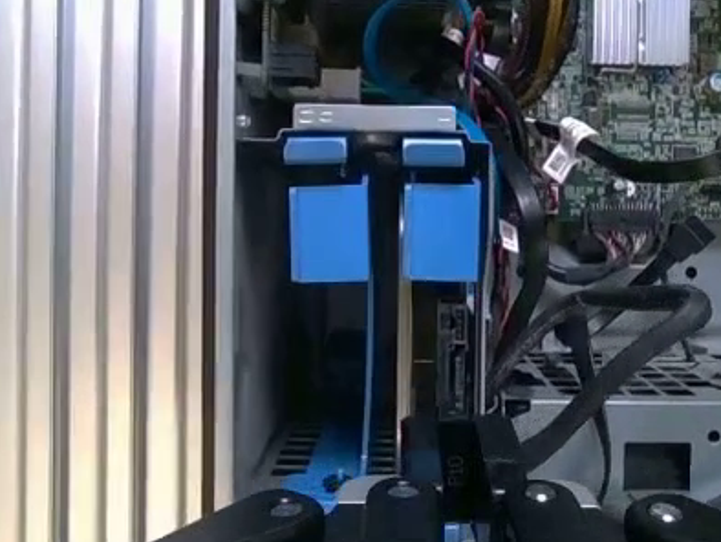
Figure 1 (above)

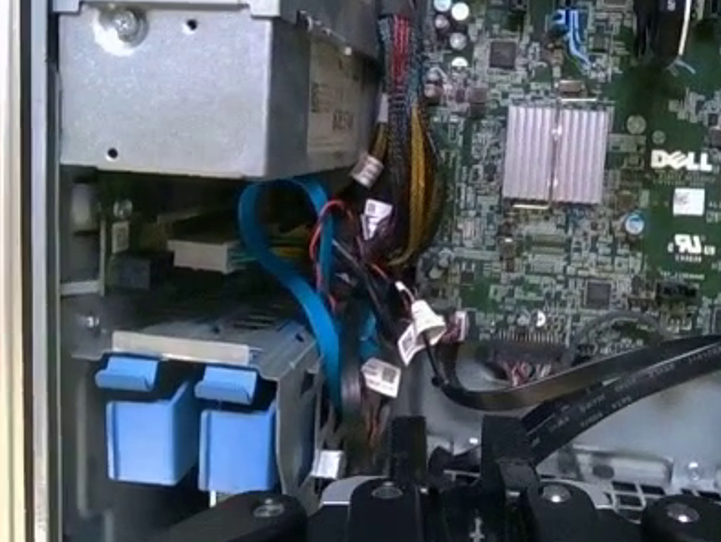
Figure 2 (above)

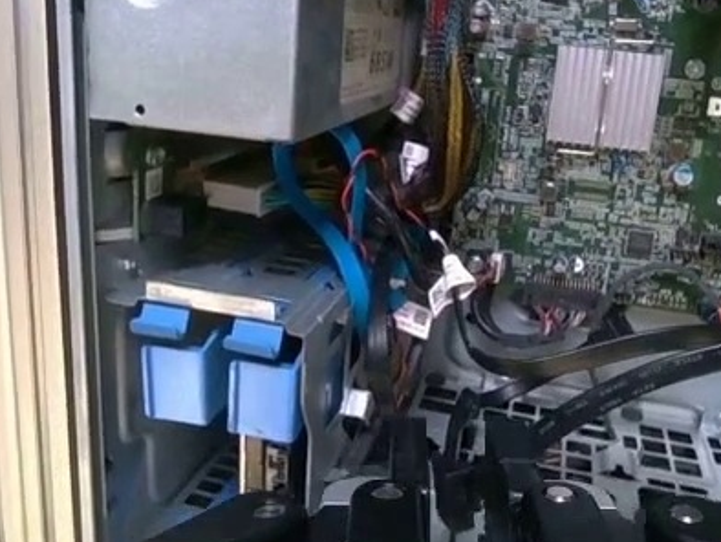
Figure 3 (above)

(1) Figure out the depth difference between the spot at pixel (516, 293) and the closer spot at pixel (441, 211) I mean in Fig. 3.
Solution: approx. 68 mm
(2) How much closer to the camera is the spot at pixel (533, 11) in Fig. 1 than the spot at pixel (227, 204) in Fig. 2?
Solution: 45 mm
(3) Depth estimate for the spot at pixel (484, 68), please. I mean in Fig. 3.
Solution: approx. 309 mm
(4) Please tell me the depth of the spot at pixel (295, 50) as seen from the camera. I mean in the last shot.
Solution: approx. 184 mm
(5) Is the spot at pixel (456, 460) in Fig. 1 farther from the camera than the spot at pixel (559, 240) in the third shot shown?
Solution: nope
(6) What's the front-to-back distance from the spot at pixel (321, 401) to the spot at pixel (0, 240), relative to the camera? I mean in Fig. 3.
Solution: approx. 191 mm
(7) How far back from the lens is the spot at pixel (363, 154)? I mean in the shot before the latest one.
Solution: approx. 321 mm
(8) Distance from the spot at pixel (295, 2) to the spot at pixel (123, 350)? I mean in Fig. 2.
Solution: approx. 116 mm
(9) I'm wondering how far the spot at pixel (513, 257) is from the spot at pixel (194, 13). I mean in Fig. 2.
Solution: approx. 188 mm
